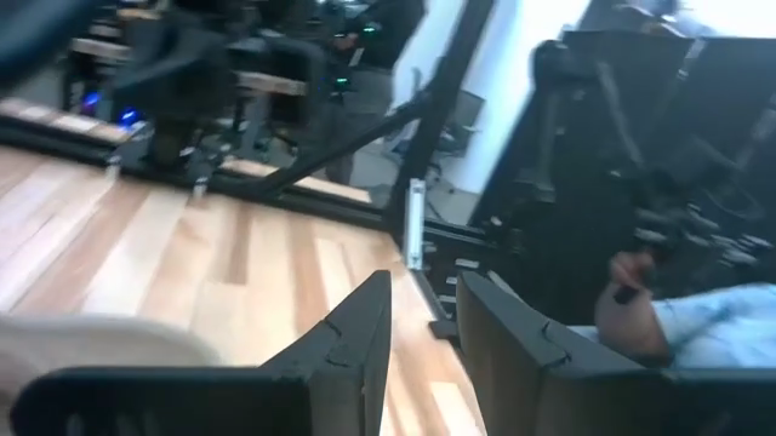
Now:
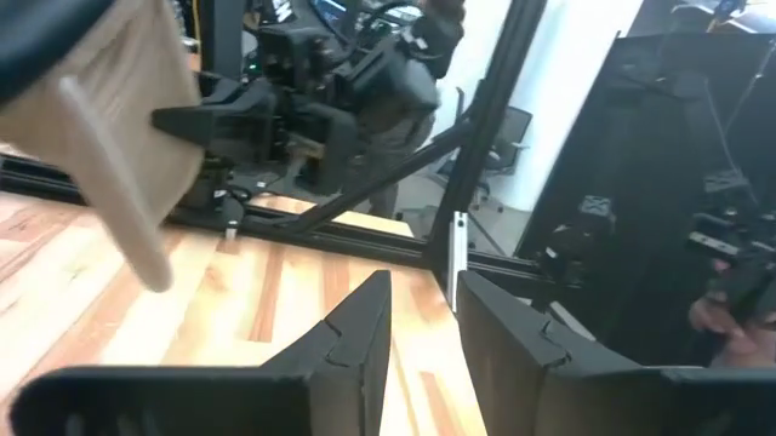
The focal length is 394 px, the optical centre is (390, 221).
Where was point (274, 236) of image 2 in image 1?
[242, 195]
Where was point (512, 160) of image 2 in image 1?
[464, 143]
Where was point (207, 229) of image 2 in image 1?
[176, 185]
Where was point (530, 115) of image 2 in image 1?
[483, 100]
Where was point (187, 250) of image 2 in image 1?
[157, 203]
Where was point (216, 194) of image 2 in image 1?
[182, 152]
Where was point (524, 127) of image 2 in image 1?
[476, 112]
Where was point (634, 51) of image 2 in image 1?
[577, 44]
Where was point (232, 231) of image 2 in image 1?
[200, 188]
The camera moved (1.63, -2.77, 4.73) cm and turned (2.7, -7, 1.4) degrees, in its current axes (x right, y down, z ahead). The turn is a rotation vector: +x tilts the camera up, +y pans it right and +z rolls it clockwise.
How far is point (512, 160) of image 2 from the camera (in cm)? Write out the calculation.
In image 1: (464, 143)
Lens distortion: small
With the camera's turn undone = (464, 143) rotated by (-2.7, 7, -1.4) degrees = (513, 158)
Parallax in y = 158 - 160 = -2 px, too small to triangulate
Estimated depth: about 370.6 cm
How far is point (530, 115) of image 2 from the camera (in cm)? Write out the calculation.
In image 1: (483, 100)
Lens distortion: small
With the camera's turn undone = (483, 100) rotated by (-2.7, 7, -1.4) degrees = (531, 113)
Parallax in y = 113 - 115 = -2 px, too small to triangulate
Estimated depth: about 369.2 cm
